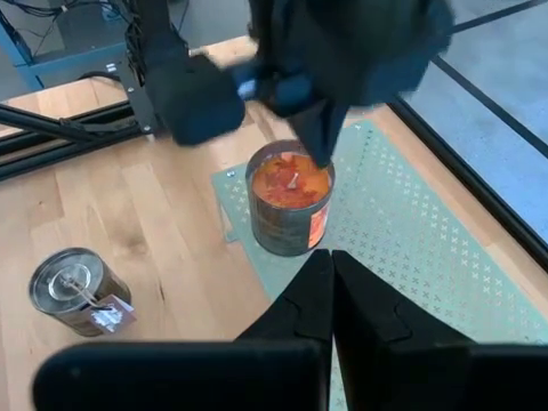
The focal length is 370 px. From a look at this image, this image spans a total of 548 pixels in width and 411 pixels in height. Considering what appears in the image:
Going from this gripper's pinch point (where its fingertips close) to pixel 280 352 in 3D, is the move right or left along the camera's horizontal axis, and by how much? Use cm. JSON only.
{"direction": "left", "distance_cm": 1.7}

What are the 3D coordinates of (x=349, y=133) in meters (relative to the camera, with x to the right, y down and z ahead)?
(0.098, -0.093, 0.468)

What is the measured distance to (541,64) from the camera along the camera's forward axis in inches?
83.50

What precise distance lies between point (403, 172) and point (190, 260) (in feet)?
1.121

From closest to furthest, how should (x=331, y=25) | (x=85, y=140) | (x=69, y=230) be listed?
(x=331, y=25)
(x=69, y=230)
(x=85, y=140)

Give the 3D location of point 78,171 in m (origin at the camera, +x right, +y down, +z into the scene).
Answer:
(-0.308, -0.053, 0.604)

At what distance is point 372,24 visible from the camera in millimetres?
159

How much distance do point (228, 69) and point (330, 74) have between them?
0.059 meters

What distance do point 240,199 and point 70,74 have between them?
1.799 metres

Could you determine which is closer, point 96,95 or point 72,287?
point 72,287

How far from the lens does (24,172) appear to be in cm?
60.3

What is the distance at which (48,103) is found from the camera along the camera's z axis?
689 mm

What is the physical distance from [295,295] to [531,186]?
195.5 centimetres

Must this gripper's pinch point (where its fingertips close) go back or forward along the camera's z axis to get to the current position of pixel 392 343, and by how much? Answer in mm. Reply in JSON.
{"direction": "back", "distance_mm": 51}

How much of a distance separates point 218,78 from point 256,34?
0.128ft

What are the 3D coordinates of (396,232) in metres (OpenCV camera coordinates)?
(0.180, 0.039, 0.530)

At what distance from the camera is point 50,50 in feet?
5.796

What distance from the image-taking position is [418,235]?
52.7cm

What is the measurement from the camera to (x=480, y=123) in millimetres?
1844

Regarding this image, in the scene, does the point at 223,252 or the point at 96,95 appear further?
the point at 96,95

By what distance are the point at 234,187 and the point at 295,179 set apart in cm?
10.9

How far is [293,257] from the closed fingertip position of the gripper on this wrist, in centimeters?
27.0

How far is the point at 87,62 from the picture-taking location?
70.90 inches

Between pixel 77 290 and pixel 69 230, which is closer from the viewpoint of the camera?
pixel 77 290

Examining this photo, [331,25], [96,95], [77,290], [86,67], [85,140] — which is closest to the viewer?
[331,25]

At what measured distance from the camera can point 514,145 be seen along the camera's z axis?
1.761 metres

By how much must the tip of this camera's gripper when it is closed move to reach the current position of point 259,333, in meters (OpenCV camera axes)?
(-0.020, 0.003, -0.048)
